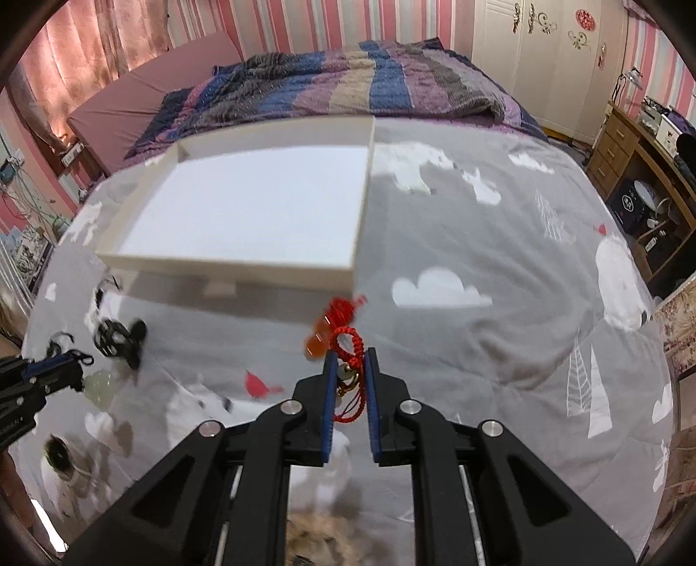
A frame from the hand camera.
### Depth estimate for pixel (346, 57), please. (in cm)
132.4 cm

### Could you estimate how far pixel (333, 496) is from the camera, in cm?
13.5 cm

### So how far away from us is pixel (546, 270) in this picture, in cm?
20.3 cm

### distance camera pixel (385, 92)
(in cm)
89.1 cm

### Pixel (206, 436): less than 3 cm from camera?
no

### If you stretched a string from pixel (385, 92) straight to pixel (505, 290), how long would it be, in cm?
105.9 cm

